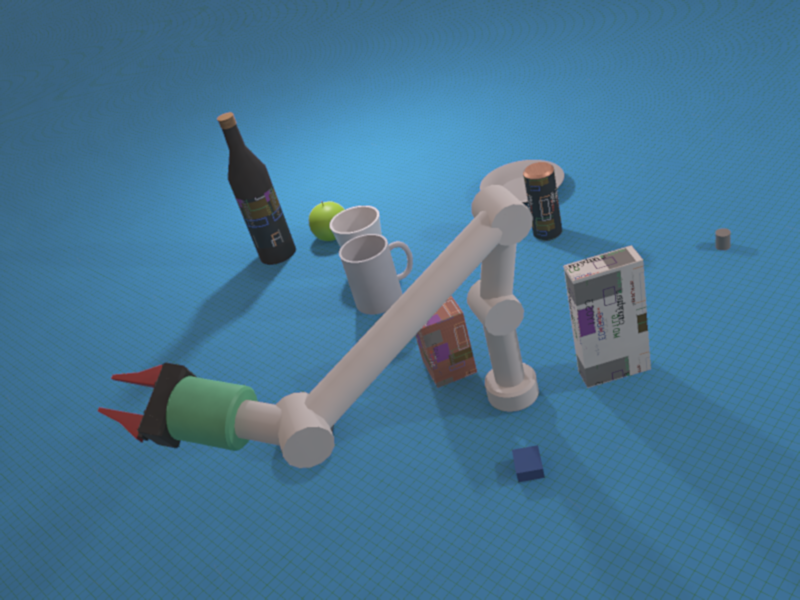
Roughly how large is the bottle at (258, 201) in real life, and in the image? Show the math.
Actual size ~ 30.6 cm
Edges: (223, 114), (282, 261)
Apparent size = sqrt((282 - 223)**2 + (261 - 114)**2) = 158 px
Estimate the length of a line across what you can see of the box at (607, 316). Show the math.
Actual size ~ 10.0 cm
Edges: (571, 322), (646, 311)
Apparent size = sqrt((646 - 571)**2 + (322 - 311)**2) = 76 px
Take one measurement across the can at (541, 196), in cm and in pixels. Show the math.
Actual size ~ 14.1 cm
Edges: (537, 162), (548, 240)
Apparent size = sqrt((548 - 537)**2 + (240 - 162)**2) = 79 px
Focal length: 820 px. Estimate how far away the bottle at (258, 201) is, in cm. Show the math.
Depth = focal length * actual size / apparent size = 820 * 30.6 / 158 = 158.8 cm
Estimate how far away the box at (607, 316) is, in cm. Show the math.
Depth = focal length * actual size / apparent size = 820 * 10.0 / 76 = 107.9 cm
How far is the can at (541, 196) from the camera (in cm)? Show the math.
Depth = focal length * actual size / apparent size = 820 * 14.1 / 79 = 146.4 cm
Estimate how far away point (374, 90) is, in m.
2.211
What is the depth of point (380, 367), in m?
0.899
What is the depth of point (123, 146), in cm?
231.6
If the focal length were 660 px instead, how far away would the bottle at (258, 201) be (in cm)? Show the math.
Depth = focal length * actual size / apparent size = 660 * 30.6 / 158 = 127.8 cm
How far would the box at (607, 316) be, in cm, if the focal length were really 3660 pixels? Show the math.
Depth = focal length * actual size / apparent size = 3660 * 10.0 / 76 = 481.6 cm
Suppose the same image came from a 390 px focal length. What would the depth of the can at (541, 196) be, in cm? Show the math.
Depth = focal length * actual size / apparent size = 390 * 14.1 / 79 = 69.6 cm
